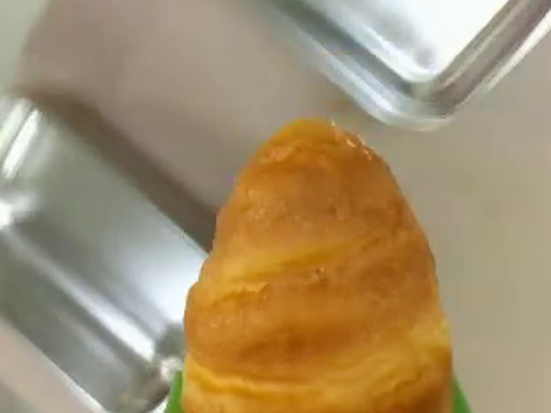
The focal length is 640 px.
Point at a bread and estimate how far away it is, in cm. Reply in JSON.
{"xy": [318, 339], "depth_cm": 10.3}
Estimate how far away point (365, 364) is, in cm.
10.4
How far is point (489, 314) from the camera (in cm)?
33.7
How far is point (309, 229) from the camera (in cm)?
10.6
